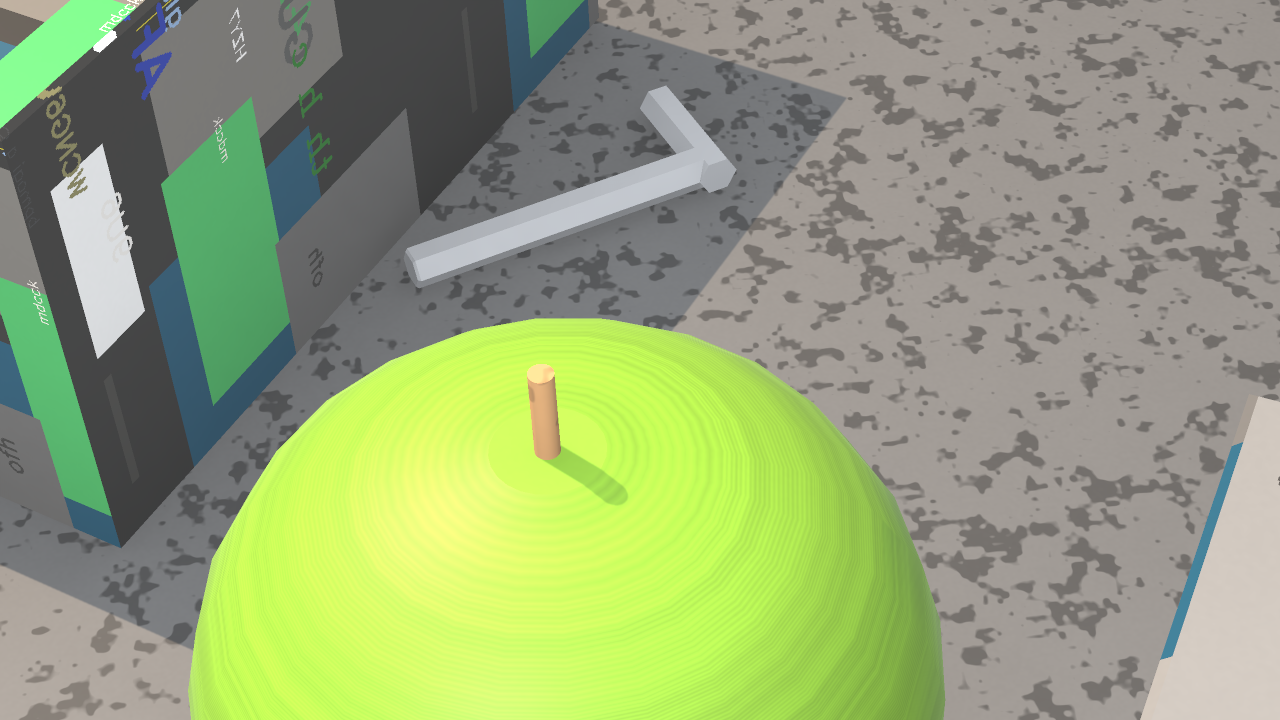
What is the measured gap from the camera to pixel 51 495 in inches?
12.02

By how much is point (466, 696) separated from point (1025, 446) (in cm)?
12.8

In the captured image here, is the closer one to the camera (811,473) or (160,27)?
(811,473)

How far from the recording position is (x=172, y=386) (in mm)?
304

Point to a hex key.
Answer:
(585,201)

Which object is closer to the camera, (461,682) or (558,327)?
(461,682)

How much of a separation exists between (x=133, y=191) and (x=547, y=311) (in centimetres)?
7.3

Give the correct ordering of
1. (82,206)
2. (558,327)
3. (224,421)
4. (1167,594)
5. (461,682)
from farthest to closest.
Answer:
1. (224,421)
2. (1167,594)
3. (82,206)
4. (558,327)
5. (461,682)

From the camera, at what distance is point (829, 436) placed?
0.767ft

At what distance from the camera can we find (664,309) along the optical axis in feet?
1.100

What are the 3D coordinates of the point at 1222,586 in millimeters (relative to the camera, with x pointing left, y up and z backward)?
(-43, -17, -170)

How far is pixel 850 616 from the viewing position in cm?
21.8

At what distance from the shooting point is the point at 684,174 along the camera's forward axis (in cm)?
34.9

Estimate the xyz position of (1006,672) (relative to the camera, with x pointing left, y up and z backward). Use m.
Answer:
(-0.045, -0.039, -0.287)

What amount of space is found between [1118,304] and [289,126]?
12.0cm

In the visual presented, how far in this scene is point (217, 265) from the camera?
0.998 feet

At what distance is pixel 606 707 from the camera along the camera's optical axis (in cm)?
20.6

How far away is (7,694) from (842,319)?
0.411ft
